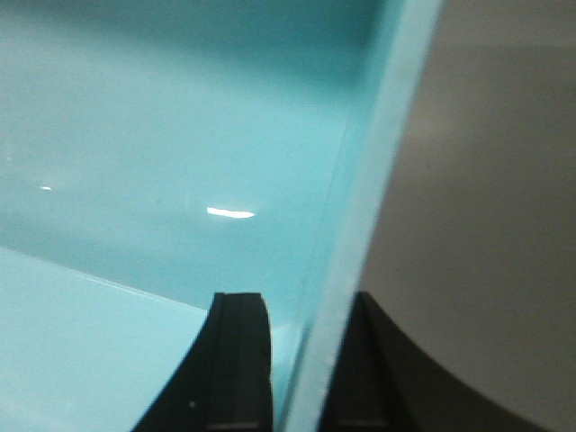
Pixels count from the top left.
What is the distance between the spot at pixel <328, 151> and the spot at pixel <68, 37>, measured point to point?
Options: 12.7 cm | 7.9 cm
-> 12.7 cm
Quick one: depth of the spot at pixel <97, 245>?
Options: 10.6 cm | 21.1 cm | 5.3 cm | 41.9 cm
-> 21.1 cm
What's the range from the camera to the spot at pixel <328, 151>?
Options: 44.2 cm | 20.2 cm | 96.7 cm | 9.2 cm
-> 20.2 cm
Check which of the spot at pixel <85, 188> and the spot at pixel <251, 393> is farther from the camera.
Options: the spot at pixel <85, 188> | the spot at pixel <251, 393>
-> the spot at pixel <85, 188>
